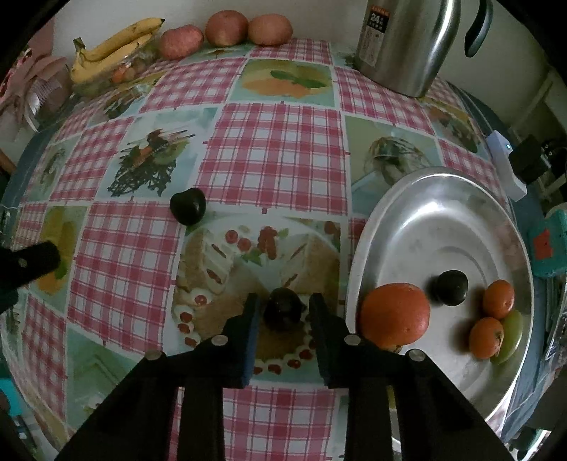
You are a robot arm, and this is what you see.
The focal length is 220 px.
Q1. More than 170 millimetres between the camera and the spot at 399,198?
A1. No.

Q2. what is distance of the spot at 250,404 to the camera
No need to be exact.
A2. Roughly 115 millimetres.

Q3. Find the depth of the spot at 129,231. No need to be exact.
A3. Around 150 millimetres.

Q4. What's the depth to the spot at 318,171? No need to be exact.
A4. The spot at 318,171 sits about 167 millimetres away.

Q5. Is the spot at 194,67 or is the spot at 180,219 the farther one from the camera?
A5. the spot at 194,67

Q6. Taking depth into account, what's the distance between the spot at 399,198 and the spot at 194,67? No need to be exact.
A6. It comes to 323 millimetres.

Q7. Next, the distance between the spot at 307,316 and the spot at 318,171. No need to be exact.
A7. Roughly 110 millimetres.

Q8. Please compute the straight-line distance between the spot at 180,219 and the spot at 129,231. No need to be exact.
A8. Roughly 59 millimetres in a straight line.

